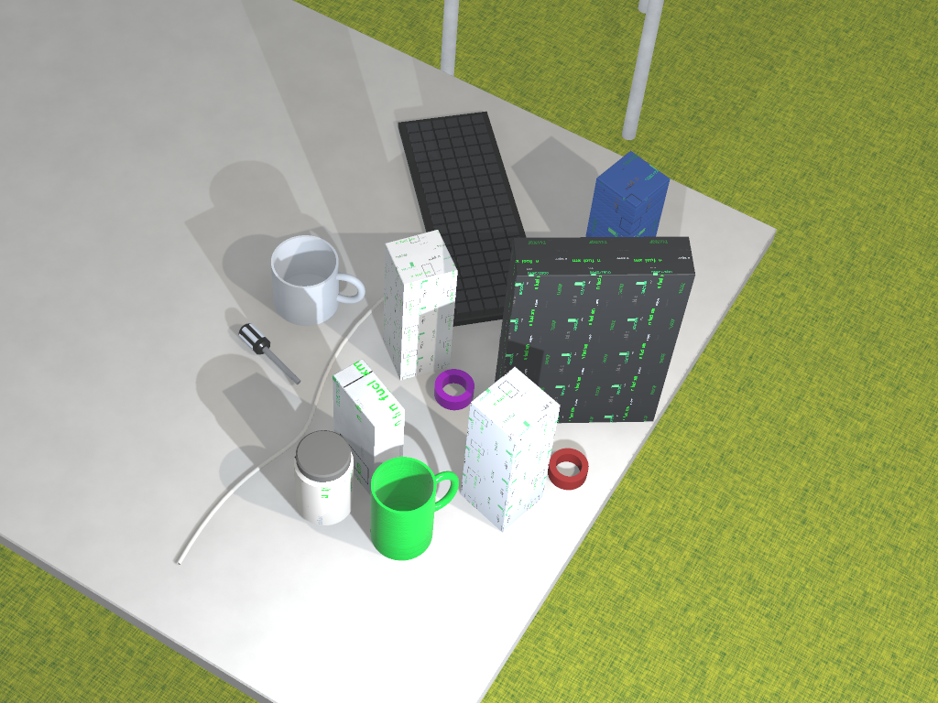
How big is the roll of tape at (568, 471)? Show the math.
Actual size ≈ 5.2 cm
Endpoints: (568, 448), (568, 489)
Size in the image = 489 − 448 = 41 px
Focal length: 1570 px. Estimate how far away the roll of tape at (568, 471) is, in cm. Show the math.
Distance from the camera = focal length × actual size ÷ size in the image = 1570 × 5.2 ÷ 41 = 199.1 cm
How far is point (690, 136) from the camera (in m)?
3.202
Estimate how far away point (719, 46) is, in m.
3.359
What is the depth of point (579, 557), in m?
2.633
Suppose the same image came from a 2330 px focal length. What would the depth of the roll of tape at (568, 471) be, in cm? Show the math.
Distance from the camera = focal length × actual size ÷ size in the image = 2330 × 5.2 ÷ 41 = 295.5 cm
